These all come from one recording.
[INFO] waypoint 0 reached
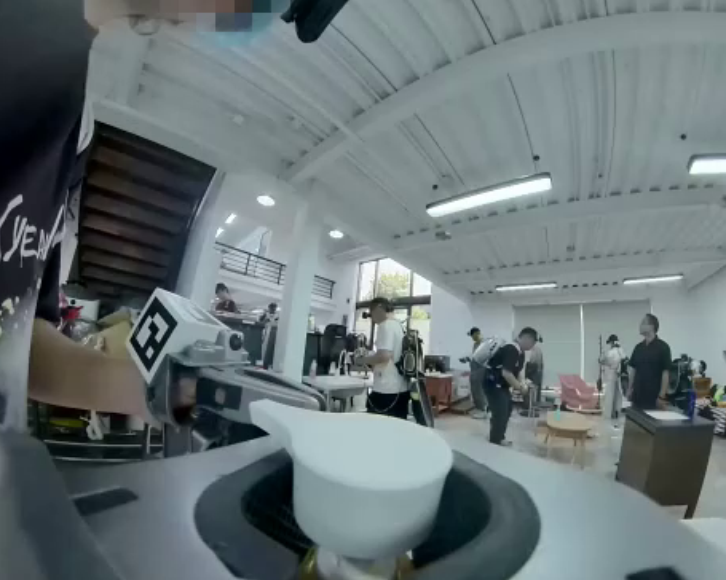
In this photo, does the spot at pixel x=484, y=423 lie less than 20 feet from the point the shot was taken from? yes
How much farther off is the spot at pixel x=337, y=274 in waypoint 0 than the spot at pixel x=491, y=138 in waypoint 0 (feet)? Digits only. 15.9
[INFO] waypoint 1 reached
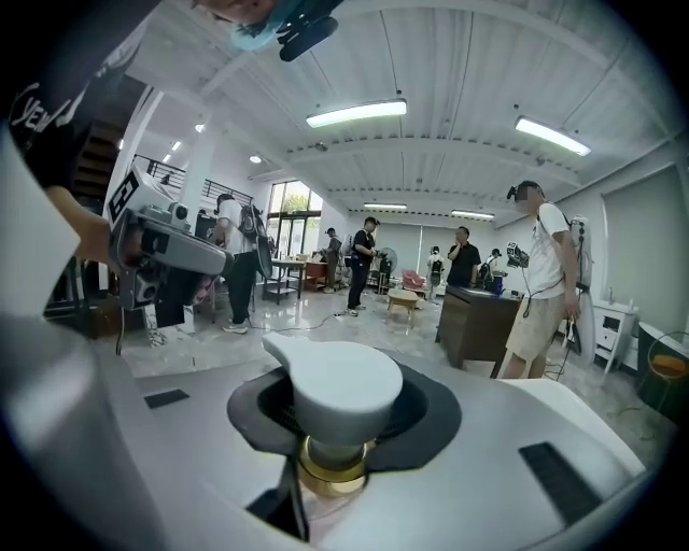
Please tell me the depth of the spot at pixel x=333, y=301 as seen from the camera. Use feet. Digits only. 11.3
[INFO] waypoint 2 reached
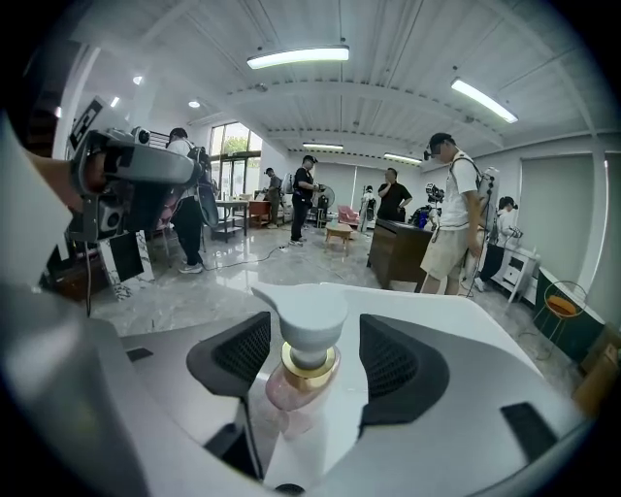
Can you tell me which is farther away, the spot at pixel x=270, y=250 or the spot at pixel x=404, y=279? spot at pixel x=270, y=250
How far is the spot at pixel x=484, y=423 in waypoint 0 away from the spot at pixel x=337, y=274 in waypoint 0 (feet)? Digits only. 16.4
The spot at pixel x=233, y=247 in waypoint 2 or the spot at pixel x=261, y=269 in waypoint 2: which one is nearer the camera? spot at pixel x=261, y=269 in waypoint 2
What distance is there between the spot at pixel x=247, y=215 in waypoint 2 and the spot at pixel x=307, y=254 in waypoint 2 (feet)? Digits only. 8.5
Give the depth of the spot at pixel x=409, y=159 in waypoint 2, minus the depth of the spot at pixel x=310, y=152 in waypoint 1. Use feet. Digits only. 3.2
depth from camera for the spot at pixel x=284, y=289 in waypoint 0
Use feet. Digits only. 8.1
